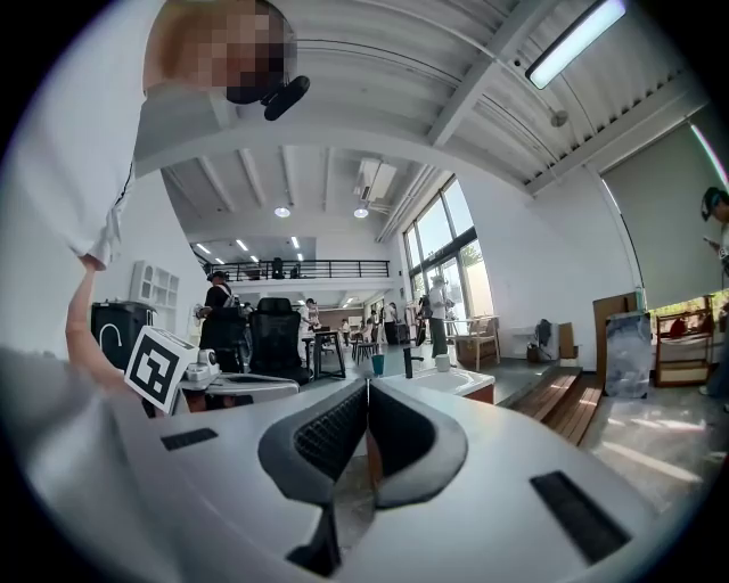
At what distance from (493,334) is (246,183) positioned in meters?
9.19

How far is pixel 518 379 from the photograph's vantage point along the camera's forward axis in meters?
1.54

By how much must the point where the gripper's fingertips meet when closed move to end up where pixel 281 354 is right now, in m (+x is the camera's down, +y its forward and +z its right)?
(0.592, 1.534, -0.866)

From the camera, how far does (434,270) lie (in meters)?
5.29

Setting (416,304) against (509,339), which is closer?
(509,339)

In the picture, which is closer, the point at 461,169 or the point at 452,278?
the point at 461,169

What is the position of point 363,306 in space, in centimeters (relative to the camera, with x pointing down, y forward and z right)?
(68.7, 831.8, -10.1)

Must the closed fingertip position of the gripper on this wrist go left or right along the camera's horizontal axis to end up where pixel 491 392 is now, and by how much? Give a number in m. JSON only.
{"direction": "right", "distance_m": 0.654}

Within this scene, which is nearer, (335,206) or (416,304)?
(416,304)

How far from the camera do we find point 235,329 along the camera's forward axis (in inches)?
64.00

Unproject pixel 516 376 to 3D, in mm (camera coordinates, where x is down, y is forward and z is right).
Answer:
(1060, 1652, 1904)

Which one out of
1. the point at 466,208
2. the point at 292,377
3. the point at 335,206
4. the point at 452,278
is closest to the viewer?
the point at 292,377

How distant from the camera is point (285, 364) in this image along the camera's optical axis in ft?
5.35

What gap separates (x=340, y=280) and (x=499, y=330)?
19.046 ft

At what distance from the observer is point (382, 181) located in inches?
201.83

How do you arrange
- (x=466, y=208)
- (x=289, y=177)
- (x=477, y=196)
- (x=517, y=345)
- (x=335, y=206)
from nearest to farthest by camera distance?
1. (x=517, y=345)
2. (x=477, y=196)
3. (x=466, y=208)
4. (x=289, y=177)
5. (x=335, y=206)

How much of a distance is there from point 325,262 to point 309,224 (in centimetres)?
198.0

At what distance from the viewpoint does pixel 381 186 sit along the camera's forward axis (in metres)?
5.34

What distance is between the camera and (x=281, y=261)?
7160 mm

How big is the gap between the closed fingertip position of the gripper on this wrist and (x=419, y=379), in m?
1.01

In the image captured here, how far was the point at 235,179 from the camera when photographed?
5.13 metres

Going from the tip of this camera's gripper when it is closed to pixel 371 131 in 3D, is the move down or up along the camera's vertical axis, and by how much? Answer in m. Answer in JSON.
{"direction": "up", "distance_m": 1.521}

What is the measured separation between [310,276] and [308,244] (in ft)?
5.73

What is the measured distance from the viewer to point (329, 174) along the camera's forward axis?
557.9 centimetres

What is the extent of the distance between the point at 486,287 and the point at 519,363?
1906 millimetres

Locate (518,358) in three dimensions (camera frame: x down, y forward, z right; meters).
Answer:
(1.111, 2.268, 2.591)

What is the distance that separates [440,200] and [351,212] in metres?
4.43
